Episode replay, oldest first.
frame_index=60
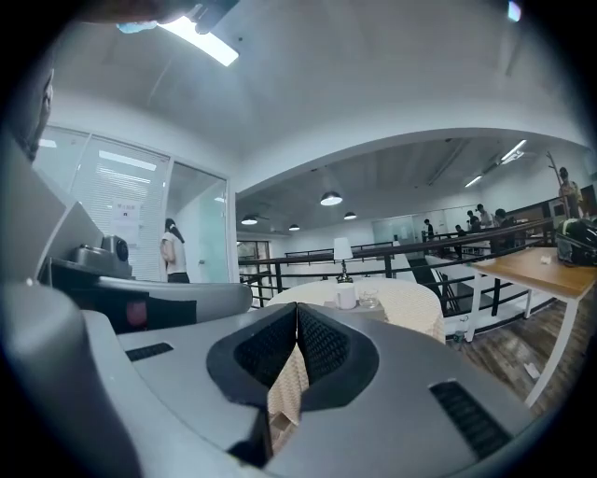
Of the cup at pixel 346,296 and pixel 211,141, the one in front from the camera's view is the cup at pixel 346,296.
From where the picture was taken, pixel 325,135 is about 1.5 m away.
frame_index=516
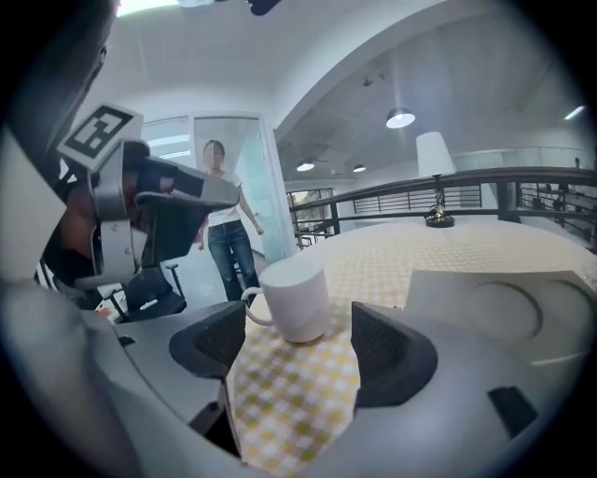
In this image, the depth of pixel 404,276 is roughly 0.2 m.
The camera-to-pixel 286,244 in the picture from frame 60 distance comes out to 7.3 m.
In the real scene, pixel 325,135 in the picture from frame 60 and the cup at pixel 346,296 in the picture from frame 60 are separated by 1.8 m, point to point.
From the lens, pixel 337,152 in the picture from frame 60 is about 1.4 m away.
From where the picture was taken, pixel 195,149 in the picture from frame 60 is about 1.5 m away.
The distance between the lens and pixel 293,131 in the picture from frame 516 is 3.3 m.
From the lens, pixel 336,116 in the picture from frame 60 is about 1.4 m away.
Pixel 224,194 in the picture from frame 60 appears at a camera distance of 2.0 m.
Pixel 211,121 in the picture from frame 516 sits 1.2 m from the camera.
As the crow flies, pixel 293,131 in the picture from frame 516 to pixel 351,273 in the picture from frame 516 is 4.1 m.
